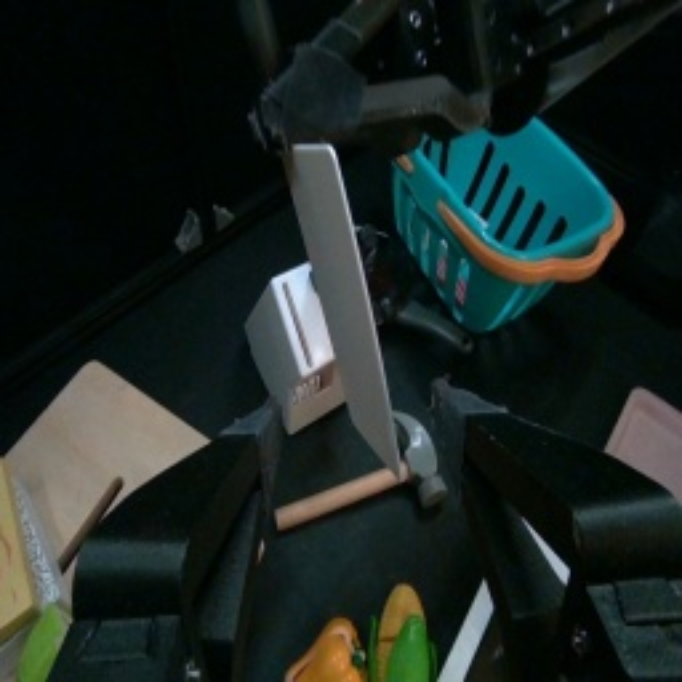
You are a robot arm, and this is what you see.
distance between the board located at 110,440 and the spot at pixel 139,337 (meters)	0.185
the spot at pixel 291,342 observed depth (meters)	0.312
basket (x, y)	507,203
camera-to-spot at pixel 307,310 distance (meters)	0.317
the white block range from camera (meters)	0.317
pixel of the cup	Not in this picture
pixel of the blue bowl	Not in view
